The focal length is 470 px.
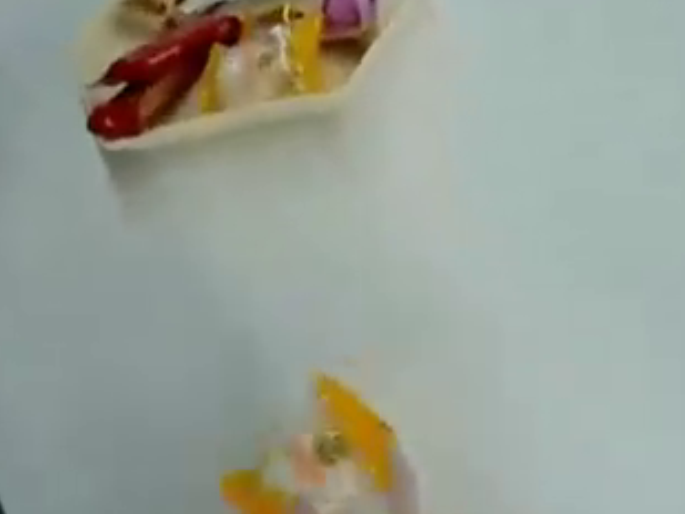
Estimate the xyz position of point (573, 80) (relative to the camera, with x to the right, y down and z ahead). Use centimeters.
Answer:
(11.7, -9.9, 21.4)

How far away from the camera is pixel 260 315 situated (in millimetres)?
200

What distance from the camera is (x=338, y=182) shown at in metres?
0.213

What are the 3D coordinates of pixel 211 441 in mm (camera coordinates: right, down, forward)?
(-57, 78, 186)

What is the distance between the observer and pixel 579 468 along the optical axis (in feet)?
0.515

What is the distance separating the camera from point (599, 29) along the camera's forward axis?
8.82 inches

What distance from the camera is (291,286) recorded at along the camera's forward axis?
0.201m

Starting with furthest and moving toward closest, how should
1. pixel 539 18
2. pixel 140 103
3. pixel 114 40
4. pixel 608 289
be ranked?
1. pixel 114 40
2. pixel 539 18
3. pixel 140 103
4. pixel 608 289

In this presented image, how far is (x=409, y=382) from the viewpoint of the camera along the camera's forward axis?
18.0 cm

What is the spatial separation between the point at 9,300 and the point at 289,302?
0.592 ft

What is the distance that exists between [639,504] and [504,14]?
0.849 ft

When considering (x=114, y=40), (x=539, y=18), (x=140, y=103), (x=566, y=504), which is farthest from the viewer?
(x=114, y=40)

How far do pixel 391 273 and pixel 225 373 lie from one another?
0.083 m

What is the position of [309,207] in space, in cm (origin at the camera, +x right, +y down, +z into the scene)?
(-1.5, -2.3, 21.2)

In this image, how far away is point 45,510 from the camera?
18.9 cm

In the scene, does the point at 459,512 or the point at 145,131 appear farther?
the point at 145,131

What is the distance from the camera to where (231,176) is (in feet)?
0.738

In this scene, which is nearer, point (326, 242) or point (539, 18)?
point (326, 242)

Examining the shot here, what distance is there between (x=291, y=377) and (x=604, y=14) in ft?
0.900

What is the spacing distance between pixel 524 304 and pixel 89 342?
0.676 feet

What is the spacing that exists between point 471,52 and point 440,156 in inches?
2.78

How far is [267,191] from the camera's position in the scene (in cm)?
21.8

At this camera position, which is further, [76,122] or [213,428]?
[76,122]
